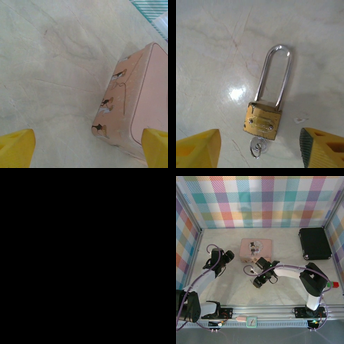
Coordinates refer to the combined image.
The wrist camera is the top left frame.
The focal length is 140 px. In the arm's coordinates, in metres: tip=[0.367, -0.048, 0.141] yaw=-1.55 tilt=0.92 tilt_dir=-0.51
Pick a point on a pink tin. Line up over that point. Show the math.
Pink tin: at (152, 98)
Going straight down, the gripper lands at: (39, 132)
Error right in the picture ≈ 0.131 m
Error up in the picture ≈ 0.044 m
Picture right, in the arm's axes = (cos(yaw), sin(yaw)) = (cos(-1.55), sin(-1.55)) = (0.021, -1.000)
Picture up, in the arm's axes = (-sin(yaw), cos(yaw)) = (1.000, 0.021)
Move = error right · picture right + error up · picture up = 0.131 · (0.021, -1.000) + 0.044 · (1.000, 0.021) = (0.047, -0.130) m
Goal = tip + move = (0.367, -0.048) + (0.047, -0.130) = (0.414, -0.178) m
Length of the move = √(0.047² + (-0.130)²) = 0.138 m
Lined up already (within 0.02 m)? 0.138 ≥ 0.02, so no
